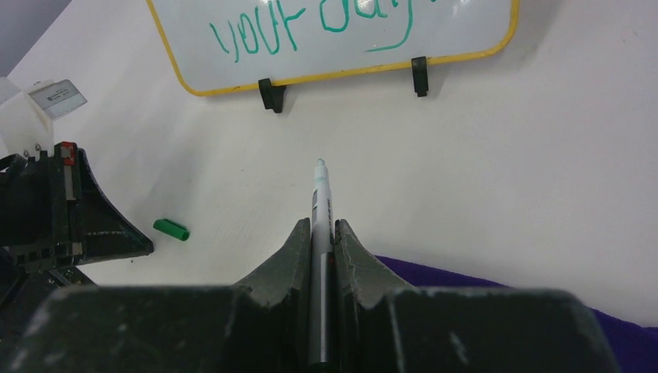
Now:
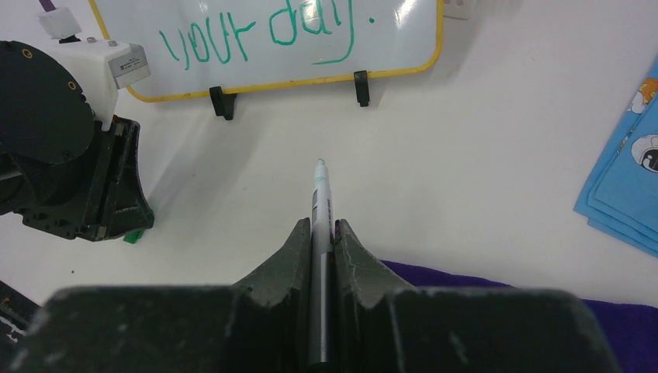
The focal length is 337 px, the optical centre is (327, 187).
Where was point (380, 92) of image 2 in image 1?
[441, 80]
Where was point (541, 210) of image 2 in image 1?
[642, 221]
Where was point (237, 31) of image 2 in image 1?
[286, 19]
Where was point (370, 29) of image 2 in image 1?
[431, 9]
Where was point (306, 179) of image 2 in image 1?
[356, 176]
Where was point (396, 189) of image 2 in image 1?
[456, 190]
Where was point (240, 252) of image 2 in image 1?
hidden
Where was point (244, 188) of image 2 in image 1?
[292, 184]
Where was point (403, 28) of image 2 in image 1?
[470, 6]
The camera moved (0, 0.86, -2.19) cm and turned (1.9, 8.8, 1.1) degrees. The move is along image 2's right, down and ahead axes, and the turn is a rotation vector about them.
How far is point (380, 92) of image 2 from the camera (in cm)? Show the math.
Match in image 1: (441, 80)
Lens distortion: small
Corrected for the turn = (441, 80) rotated by (-1.9, -8.8, -1.1) degrees = (383, 94)
Shift in x = 383 - 380 = 3 px, too small to triangulate
Depth ≈ 36.7 cm
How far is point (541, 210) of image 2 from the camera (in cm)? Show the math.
Match in image 1: (642, 221)
Lens distortion: small
Corrected for the turn = (642, 221) rotated by (-1.9, -8.8, -1.1) degrees = (558, 223)
Shift in x = 558 - 541 = 17 px
Pixels from centre = 558 - 327 = 231 px
Depth = (focal length · move right - pixels from centre · move ahead) / shift = (337 · 0 - 231 · (-2.19)) / 17 = (0 - (-505.89)) / 17 = 505.89 / 17 = 29.8 cm
